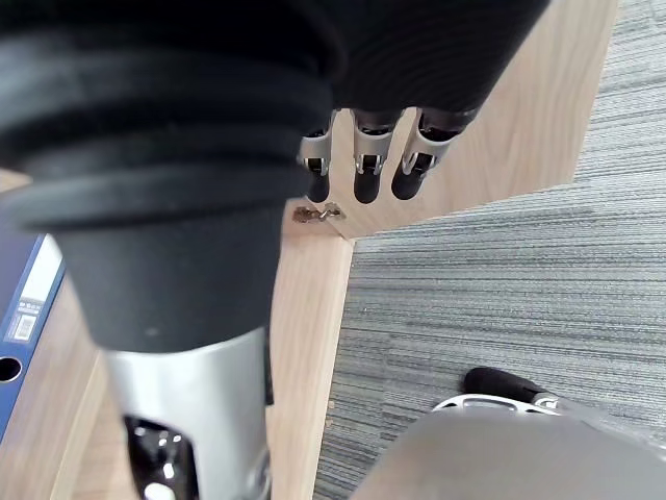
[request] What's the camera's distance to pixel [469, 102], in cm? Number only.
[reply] 8.5
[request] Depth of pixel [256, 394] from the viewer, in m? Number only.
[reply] 0.068
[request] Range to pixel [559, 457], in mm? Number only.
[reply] 109
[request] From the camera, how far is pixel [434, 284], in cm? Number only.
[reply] 66.4
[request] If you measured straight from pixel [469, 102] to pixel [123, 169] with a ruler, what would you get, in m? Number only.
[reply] 0.085
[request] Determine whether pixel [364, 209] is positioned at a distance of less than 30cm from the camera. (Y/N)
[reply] N.
